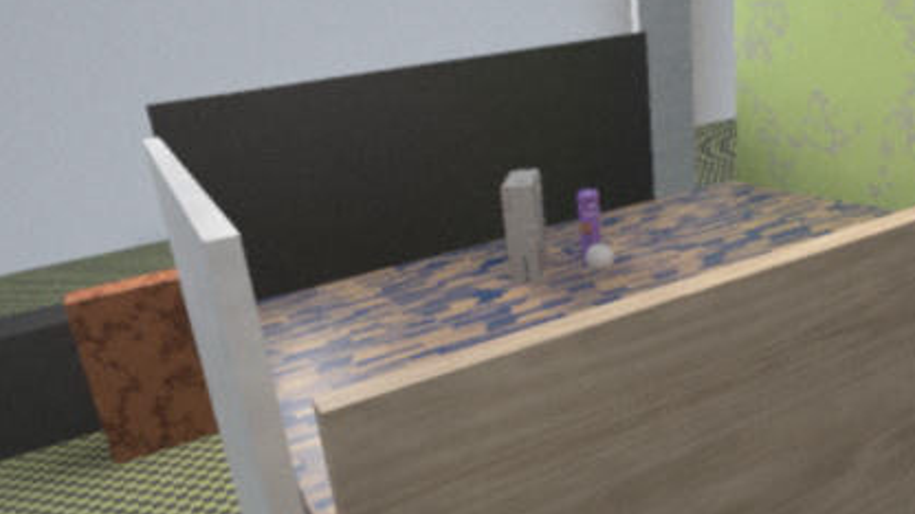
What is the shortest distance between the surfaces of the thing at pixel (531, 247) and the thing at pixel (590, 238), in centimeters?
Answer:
5.6
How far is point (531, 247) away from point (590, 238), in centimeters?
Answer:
9.6
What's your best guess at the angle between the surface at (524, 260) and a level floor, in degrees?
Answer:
90
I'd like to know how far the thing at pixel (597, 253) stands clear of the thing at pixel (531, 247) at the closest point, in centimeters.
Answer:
6.2
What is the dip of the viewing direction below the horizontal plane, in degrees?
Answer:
17
